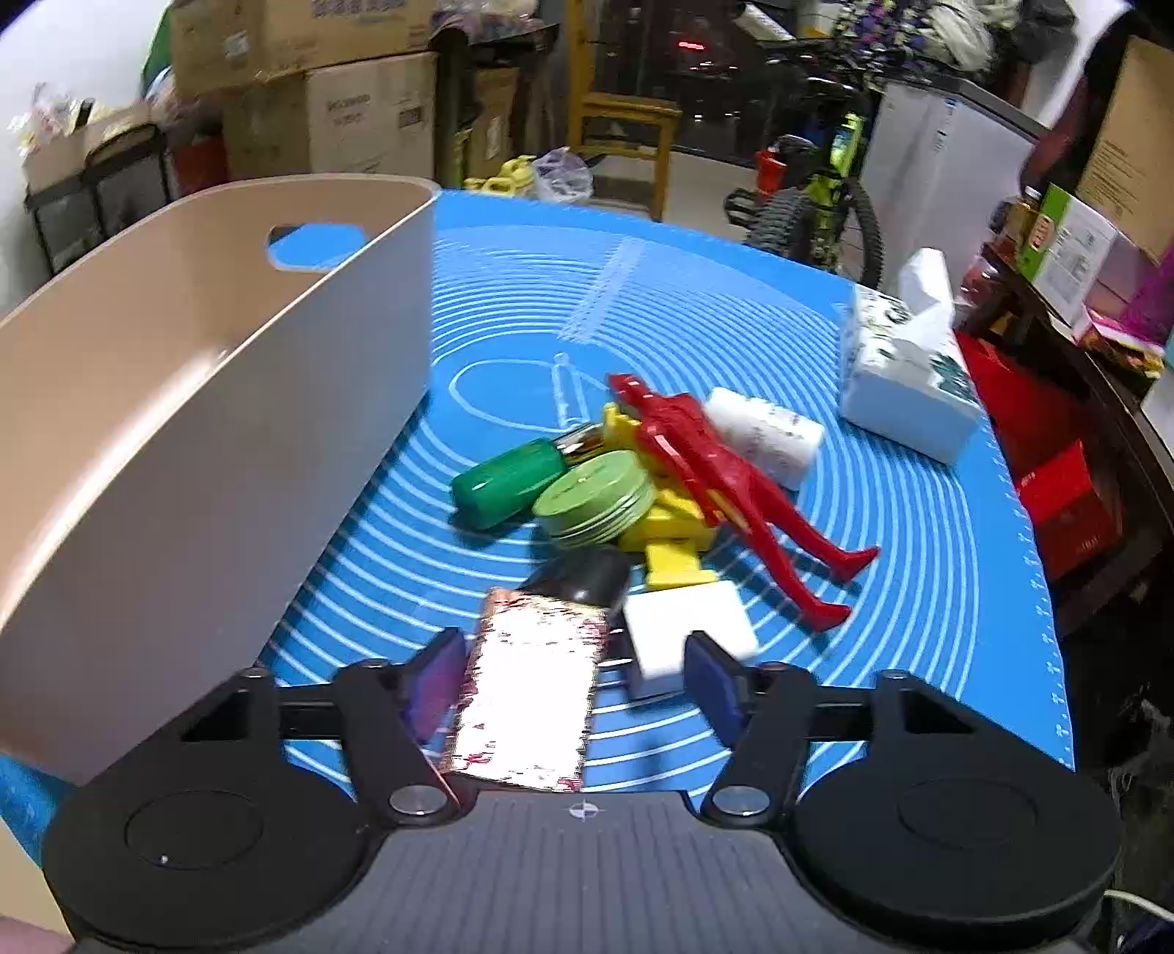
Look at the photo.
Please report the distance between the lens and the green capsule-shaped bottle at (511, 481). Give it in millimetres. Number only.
241
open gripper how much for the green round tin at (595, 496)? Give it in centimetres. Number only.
5.0
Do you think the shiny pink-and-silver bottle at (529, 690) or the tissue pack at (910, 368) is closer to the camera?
shiny pink-and-silver bottle
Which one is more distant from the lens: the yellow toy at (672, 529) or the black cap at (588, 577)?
yellow toy
